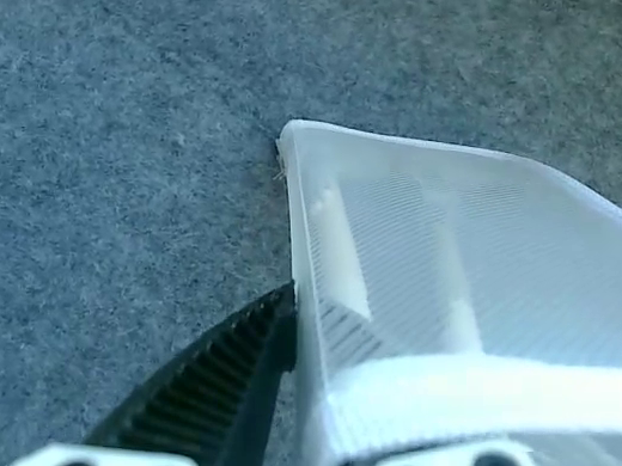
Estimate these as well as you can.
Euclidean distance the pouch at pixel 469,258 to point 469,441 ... 14.3 cm.
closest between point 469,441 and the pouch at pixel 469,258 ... Point 469,441.
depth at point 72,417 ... 23.7 cm.
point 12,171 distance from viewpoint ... 25.2 cm.
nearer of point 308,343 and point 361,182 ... Point 308,343.
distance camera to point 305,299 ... 13.8 cm.
